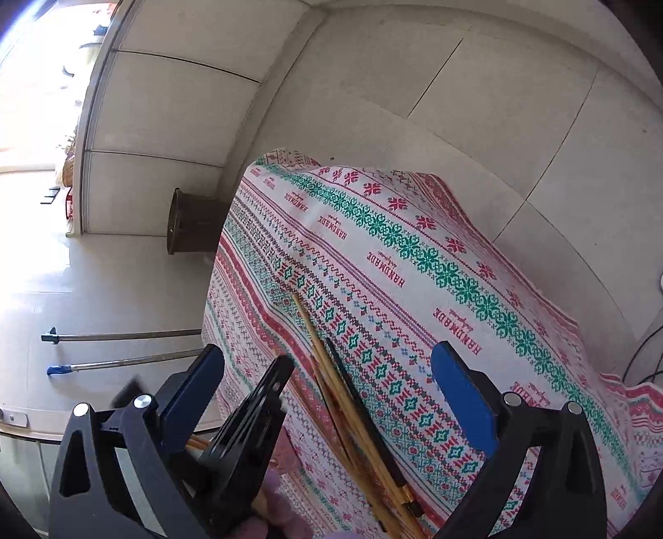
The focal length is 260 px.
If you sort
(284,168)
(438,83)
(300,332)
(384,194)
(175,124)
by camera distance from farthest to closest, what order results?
(175,124), (438,83), (284,168), (300,332), (384,194)

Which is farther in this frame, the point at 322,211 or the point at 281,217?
the point at 281,217

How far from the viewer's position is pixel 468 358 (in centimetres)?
13.9

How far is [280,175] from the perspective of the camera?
32.3 centimetres

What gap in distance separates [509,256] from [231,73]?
3.420 feet

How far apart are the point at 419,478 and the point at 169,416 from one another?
0.200 meters

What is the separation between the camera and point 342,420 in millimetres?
216

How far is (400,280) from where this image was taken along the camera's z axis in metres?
0.182

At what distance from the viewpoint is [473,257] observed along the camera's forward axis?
0.526 feet

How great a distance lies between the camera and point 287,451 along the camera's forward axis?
27.4 cm

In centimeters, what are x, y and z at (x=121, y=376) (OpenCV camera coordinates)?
(-63.5, 31.8, 53.4)

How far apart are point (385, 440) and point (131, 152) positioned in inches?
45.32

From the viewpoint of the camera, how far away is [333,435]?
227mm

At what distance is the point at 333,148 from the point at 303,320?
528 mm

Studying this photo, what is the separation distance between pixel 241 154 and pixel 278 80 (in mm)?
368

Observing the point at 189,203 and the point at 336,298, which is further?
the point at 189,203

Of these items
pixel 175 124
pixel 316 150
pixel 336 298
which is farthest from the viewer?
pixel 175 124

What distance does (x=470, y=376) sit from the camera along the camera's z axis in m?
0.079

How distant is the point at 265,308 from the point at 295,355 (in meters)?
0.069

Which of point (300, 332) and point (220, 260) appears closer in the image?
point (300, 332)

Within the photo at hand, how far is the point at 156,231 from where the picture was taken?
102.0 centimetres

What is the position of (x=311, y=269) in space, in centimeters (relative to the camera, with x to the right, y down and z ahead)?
(-2.1, 0.0, 26.1)

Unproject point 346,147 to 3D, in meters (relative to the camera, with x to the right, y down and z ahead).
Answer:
(0.039, -0.305, 0.596)
